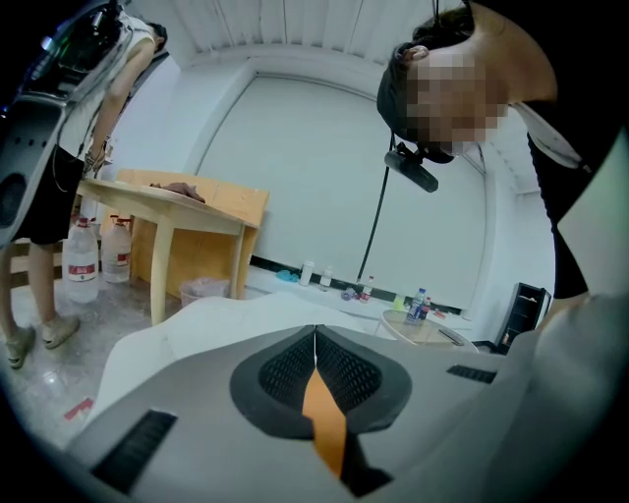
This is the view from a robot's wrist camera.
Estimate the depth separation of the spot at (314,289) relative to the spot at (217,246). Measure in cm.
19.7 cm more distance.
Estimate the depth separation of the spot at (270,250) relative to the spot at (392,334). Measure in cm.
62.5 cm more distance.
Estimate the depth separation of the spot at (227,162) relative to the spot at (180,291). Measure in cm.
43.6 cm more distance.
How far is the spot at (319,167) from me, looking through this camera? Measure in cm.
The camera is 120.6 cm from the spot at (319,167).
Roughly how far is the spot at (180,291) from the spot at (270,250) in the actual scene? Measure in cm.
Best guess: 72.4 cm.
